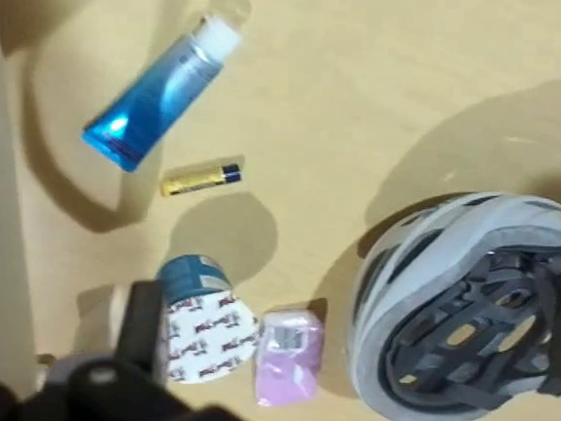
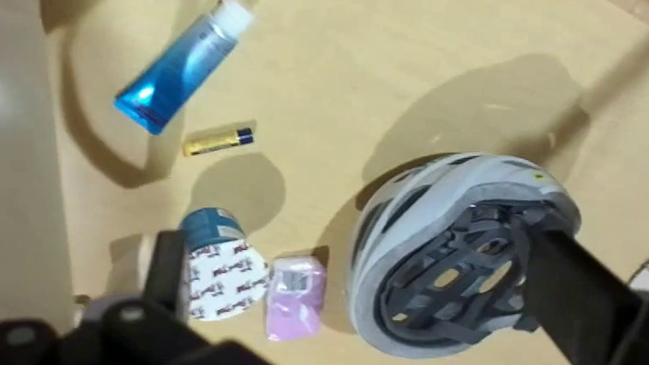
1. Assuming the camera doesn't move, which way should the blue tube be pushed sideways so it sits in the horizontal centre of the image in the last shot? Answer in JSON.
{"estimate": "right"}
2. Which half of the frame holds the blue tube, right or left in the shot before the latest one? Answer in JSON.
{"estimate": "left"}
